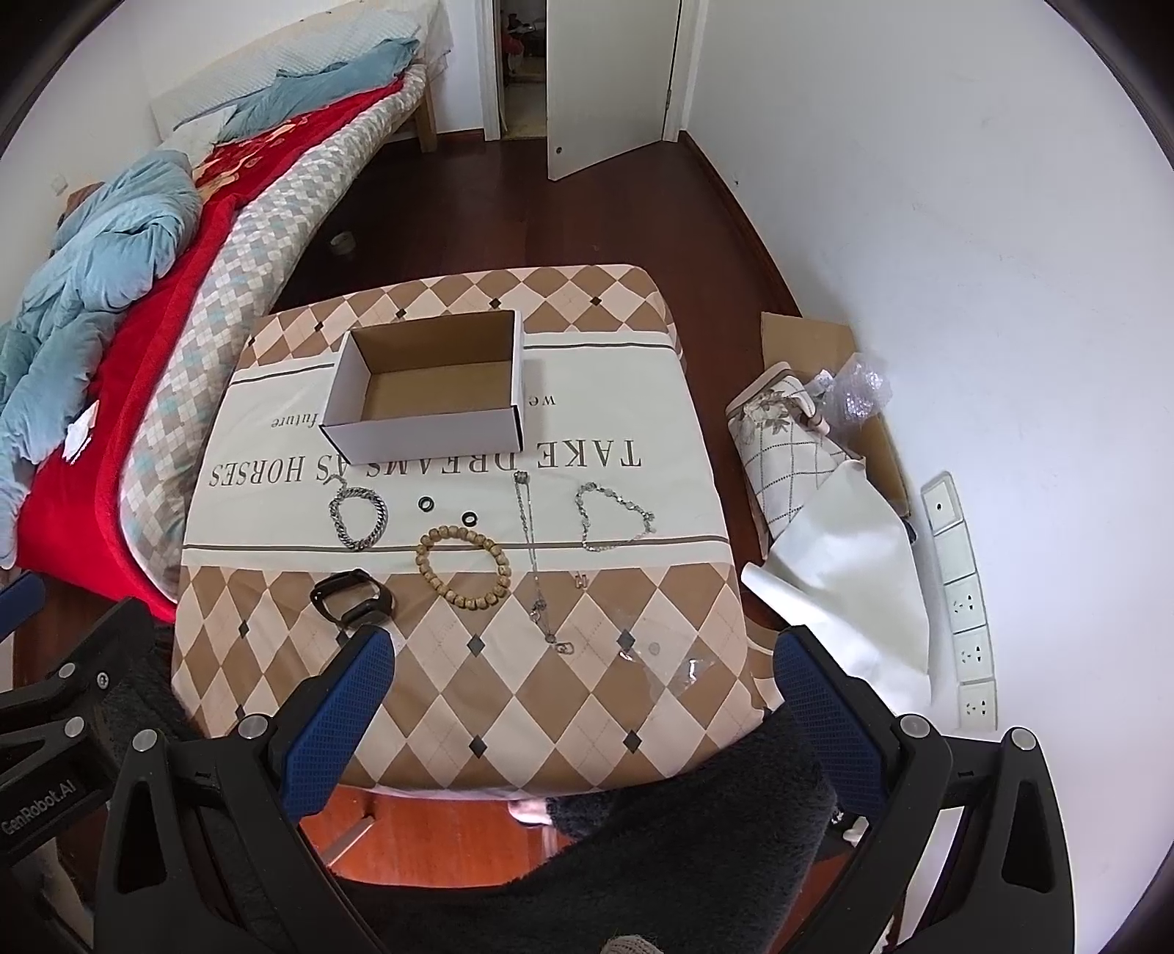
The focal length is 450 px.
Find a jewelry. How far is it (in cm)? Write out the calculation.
Pixel: (434, 534)
Endpoints: (437, 592), (491, 539)
Span in pixels = sqrt((491 - 437)^2 + (592 - 539)^2) = 76 px
Physical span: about 6.4 cm
Distance from the camera = focal length * physical span / span in pixels = 450 * 6.4 / 76 = 37.9 cm
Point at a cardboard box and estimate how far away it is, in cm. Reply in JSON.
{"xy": [417, 389], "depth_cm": 44.6}
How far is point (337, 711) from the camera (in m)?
0.076
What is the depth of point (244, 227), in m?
0.576
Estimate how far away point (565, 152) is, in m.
1.350
